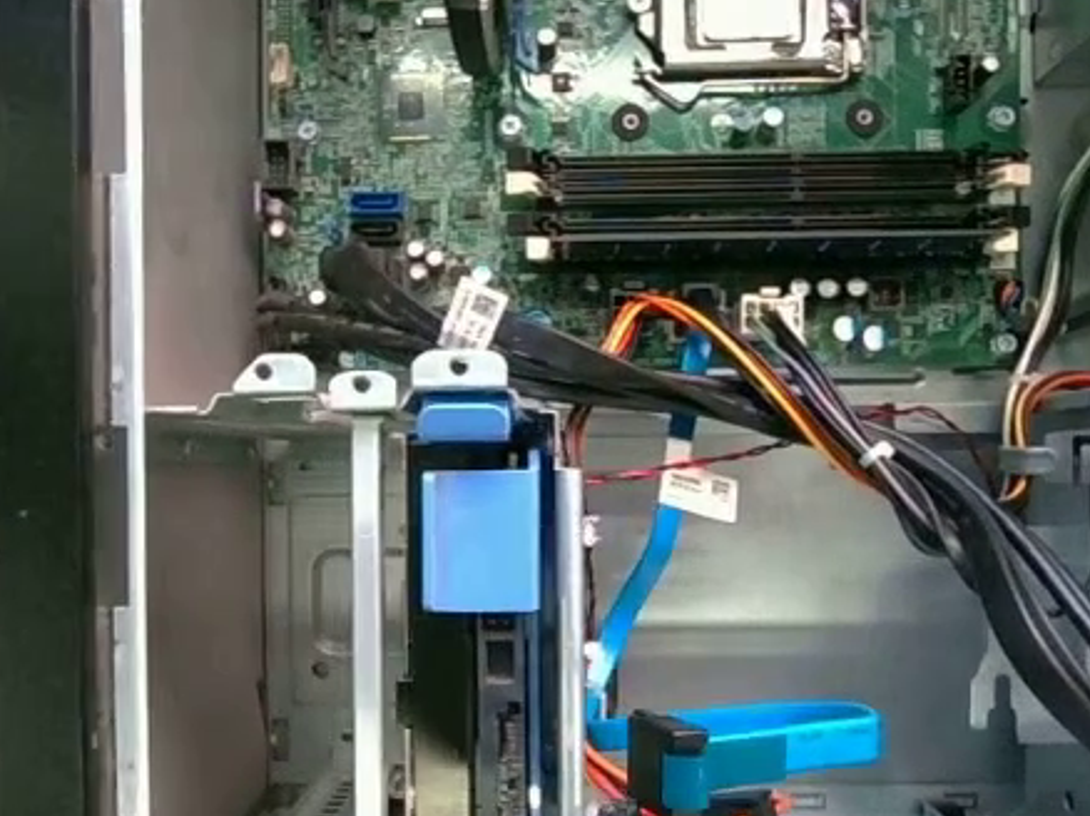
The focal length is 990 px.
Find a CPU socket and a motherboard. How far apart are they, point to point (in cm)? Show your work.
CPU socket: at (742, 11), depth ≈ 31.0 cm
Motherboard: at (576, 90), depth ≈ 31.7 cm
Offset across the image ≈ 5.7 cm
Depth offset = 31.7 − 31.0 = 0.7 cm
Straight-line distance = √(offset across the image² + depth offset²) = √(5.7² + 0.7²) = 5.7 cm
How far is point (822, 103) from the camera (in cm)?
31.3
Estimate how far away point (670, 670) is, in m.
0.336
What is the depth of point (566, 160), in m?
0.311
